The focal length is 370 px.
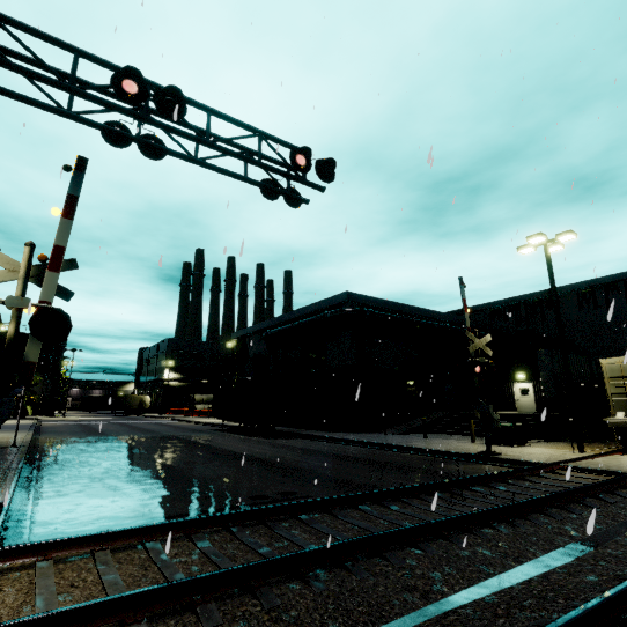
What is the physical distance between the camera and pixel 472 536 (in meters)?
6.26

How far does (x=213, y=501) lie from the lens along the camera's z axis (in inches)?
332

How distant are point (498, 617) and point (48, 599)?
15.5 feet

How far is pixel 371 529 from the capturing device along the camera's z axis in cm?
644

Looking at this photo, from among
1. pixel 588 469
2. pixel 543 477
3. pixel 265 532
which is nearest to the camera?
pixel 265 532

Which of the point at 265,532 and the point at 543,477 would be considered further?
the point at 543,477

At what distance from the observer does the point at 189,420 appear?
43.9 meters

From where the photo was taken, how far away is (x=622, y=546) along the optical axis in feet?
20.4

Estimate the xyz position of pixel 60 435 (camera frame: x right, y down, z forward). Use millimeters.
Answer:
(-17553, 8434, 24507)

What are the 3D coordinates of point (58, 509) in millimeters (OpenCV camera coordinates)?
(-5405, 4134, 7480)

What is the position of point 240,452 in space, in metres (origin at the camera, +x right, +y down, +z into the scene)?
(-3.49, 6.48, 17.02)

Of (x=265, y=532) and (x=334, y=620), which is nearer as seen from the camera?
(x=334, y=620)

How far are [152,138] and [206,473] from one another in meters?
9.96

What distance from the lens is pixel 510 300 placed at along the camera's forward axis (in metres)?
49.6

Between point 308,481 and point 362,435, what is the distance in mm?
14503

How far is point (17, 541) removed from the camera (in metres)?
5.50

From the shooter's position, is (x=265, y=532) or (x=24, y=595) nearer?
(x=24, y=595)

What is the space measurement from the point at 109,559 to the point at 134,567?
0.39 metres

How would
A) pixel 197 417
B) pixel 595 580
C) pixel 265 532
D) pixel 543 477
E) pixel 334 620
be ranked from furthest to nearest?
pixel 197 417, pixel 543 477, pixel 265 532, pixel 595 580, pixel 334 620

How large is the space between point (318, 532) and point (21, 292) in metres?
7.32

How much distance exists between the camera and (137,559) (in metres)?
4.93

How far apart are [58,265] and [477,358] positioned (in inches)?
615

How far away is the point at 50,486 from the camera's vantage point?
31.3 ft
